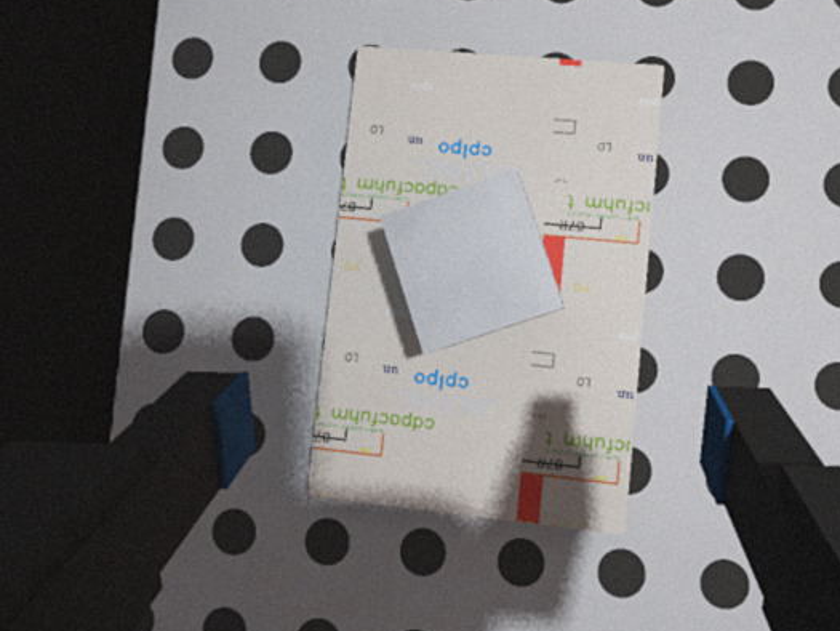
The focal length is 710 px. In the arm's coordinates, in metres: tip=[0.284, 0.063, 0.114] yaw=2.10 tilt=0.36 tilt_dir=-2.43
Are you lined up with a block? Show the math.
Block: at (471, 261)
Spot straight below the gripper: (528, 360)
Gap right in the picture ≈ -0.020 m
Gap up in the picture ≈ 0.042 m
Picture right, in the arm's axes = (cos(yaw), sin(yaw)) = (cos(2.10), sin(2.10)) = (-0.505, 0.863)
Picture up, in the arm's axes = (-sin(yaw), cos(yaw)) = (-0.863, -0.505)
Move = gap right * picture right + gap up * picture up = -0.020 * (-0.505, 0.863) + 0.042 * (-0.863, -0.505) = (-0.026, -0.038) m
Target = tip + move = (0.284, 0.063) + (-0.026, -0.038) = (0.258, 0.025) m
Distance to move = sqrt((-0.026)^2 + (-0.038)^2) = 0.046 m
Lined up (within 0.02 m)? 0.046 >= 0.02, so no
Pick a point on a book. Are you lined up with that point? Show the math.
Book: at (525, 383)
Spot straight below the gripper: (528, 360)
Gap right in the picture ≈ -0.001 m
Gap up in the picture ≈ -0.010 m
Picture right, in the arm's axes = (cos(yaw), sin(yaw)) = (cos(2.10), sin(2.10)) = (-0.505, 0.863)
Picture up, in the arm's axes = (-sin(yaw), cos(yaw)) = (-0.863, -0.505)
Move = gap right * picture right + gap up * picture up = -0.001 * (-0.505, 0.863) + (-0.010) * (-0.863, -0.505) = (0.009, 0.004) m
Target = tip + move = (0.284, 0.063) + (0.009, 0.004) = (0.293, 0.067) m
Distance to move = sqrt(0.009^2 + 0.004^2) = 0.010 m
Lined up (within 0.02 m)? 0.010 < 0.02, so yes
